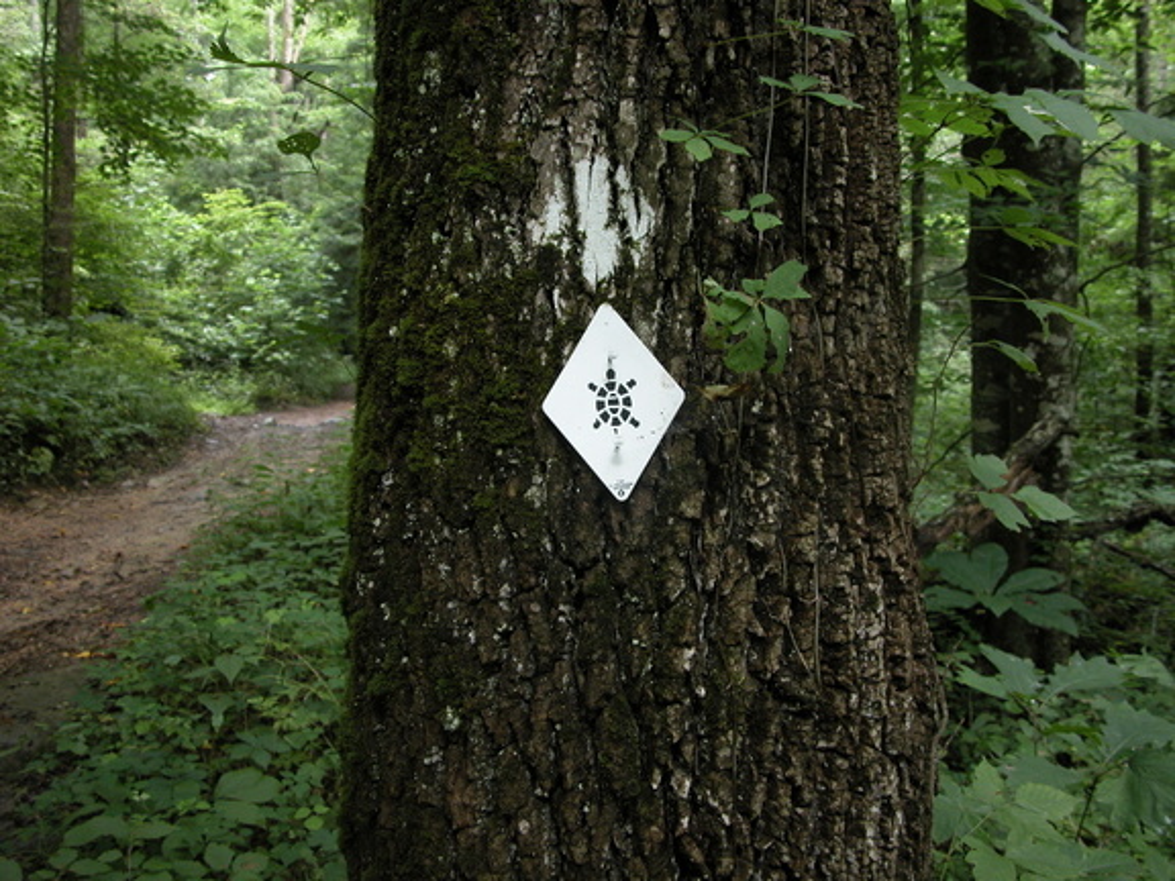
The depth of the white diamond trail marker is 67.2 cm.
The z-distance from the camera to the green leaf located at (1063, 313) is 78.1 cm.
The leafy branch located at (300, 74) appears at a camera distance of 75.7 cm.
Measured from the camera, the point at (674, 657) is 67.5 cm away.
The point at (888, 625) appears at a camera distance of 72.7 cm.
